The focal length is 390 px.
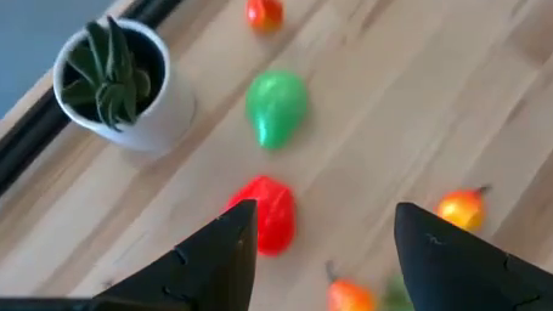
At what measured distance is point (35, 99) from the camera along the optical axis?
32.1 centimetres

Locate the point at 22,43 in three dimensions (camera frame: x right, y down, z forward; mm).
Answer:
(-816, -362, 1283)

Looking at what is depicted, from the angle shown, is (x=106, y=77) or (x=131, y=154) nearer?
(x=106, y=77)

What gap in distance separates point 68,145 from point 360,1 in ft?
0.886

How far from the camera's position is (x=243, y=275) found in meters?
0.088

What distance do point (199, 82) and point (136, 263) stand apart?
0.151m

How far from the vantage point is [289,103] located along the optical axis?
12.00 inches

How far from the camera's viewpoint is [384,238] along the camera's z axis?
0.300m

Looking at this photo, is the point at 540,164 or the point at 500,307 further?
the point at 540,164

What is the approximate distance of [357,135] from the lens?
1.036ft

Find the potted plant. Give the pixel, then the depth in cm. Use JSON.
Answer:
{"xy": [117, 73], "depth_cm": 24.5}

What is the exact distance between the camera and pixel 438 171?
1.012 feet

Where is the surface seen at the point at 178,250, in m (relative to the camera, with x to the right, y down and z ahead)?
(-0.019, 0.018, 0.077)

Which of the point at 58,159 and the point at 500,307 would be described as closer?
the point at 500,307

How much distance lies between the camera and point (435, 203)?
304 mm

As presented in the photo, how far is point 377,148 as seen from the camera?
313 millimetres

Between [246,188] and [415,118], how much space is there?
0.484ft

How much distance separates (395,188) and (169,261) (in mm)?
261
